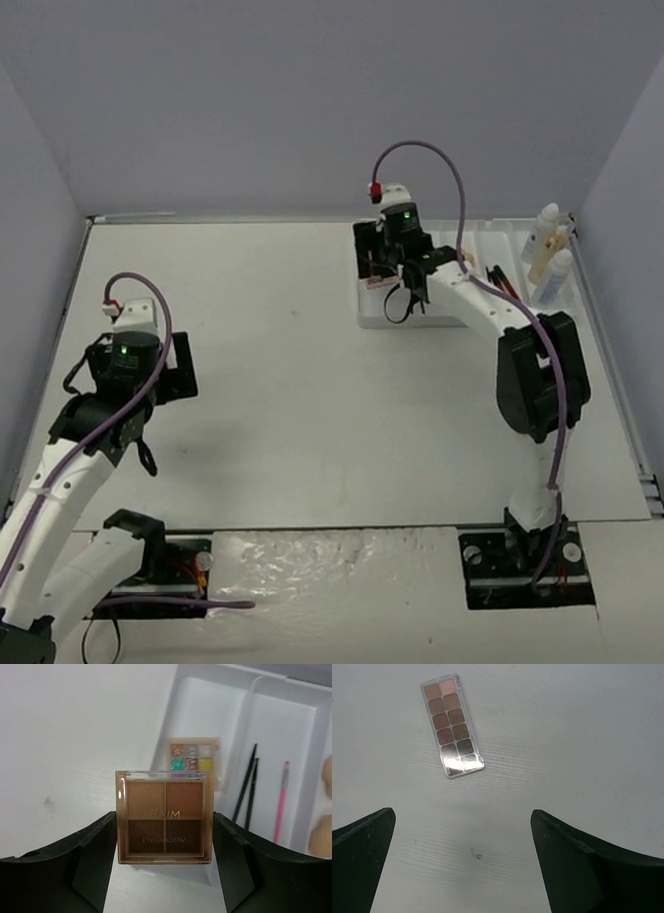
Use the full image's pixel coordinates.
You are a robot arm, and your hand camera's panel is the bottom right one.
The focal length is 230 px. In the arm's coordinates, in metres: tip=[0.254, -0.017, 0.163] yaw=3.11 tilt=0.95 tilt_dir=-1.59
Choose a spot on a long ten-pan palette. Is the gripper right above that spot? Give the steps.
Long ten-pan palette: pixel (452, 725)
Where the gripper would land: (469, 808)
Gap right in the picture ≈ -0.021 m
Gap up in the picture ≈ 0.106 m
Picture right, in the arm's axes = (cos(yaw), sin(yaw)) = (cos(3.11), sin(3.11)) = (-1.000, 0.032)
Picture up, in the arm's axes = (-sin(yaw), cos(yaw)) = (-0.032, -1.000)
Move = gap right * picture right + gap up * picture up = -0.021 * (-1.000, 0.032) + 0.106 * (-0.032, -1.000) = (0.018, -0.107) m
Target = tip + move = (0.254, -0.017) + (0.018, -0.107) = (0.272, -0.124) m
Distance to move = sqrt(0.018^2 + (-0.107)^2) = 0.109 m
Lined up (within 0.02 m)? 0.109 >= 0.02, so no
